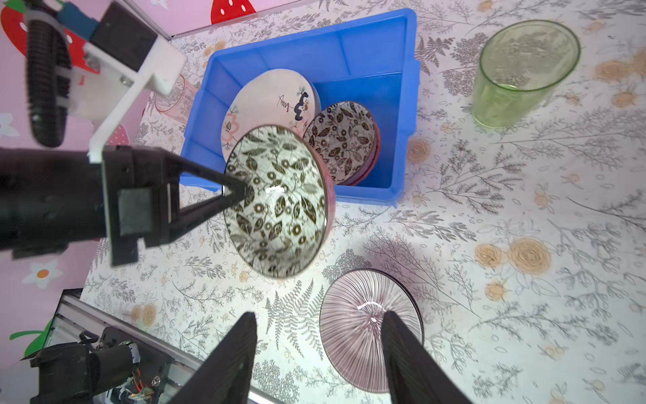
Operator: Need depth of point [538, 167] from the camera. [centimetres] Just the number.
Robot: 28.6
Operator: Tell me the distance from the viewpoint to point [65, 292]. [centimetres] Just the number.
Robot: 57.6
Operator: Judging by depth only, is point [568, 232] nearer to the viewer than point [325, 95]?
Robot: Yep
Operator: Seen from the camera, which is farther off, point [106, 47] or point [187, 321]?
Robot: point [187, 321]
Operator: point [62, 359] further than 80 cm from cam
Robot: Nope
